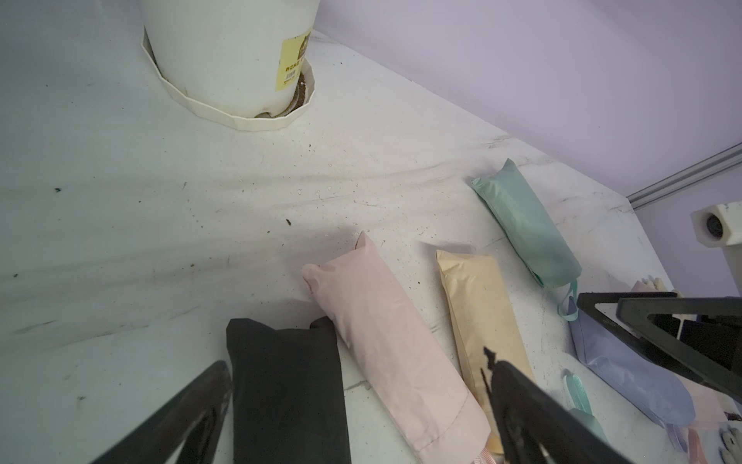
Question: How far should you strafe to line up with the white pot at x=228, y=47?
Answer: left 103 millimetres

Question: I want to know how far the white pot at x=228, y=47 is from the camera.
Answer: 197 millimetres

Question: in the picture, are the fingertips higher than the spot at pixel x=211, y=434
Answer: yes

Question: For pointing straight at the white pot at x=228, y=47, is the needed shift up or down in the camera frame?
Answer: up

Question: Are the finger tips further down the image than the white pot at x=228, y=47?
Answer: yes

